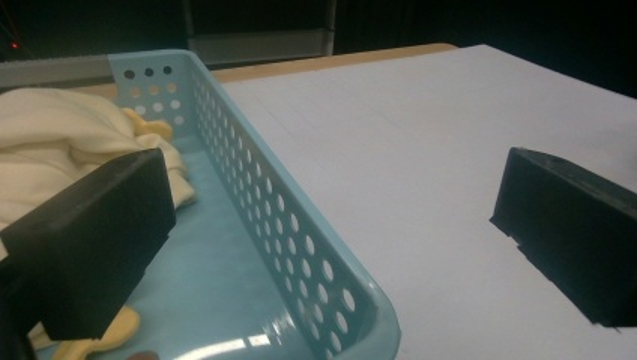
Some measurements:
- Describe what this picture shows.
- A gripper's two dark fingers reach over a white surface and a light blue perforated basket holding a cream cloth and yellow items.
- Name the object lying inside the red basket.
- The basket is light blue; it holds a cream cloth.
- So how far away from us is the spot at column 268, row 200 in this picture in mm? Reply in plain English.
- Looks like 179 mm.
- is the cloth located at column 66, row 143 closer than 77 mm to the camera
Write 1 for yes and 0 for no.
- 0
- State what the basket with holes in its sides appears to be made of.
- Plastic.
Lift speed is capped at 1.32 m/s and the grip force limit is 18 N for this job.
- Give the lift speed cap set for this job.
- The lift speed is capped at 1.32 m/s.
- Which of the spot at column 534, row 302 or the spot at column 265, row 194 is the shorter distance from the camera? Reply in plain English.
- That would be the spot at column 265, row 194.
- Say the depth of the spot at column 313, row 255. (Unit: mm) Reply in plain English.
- The depth is 143 mm.
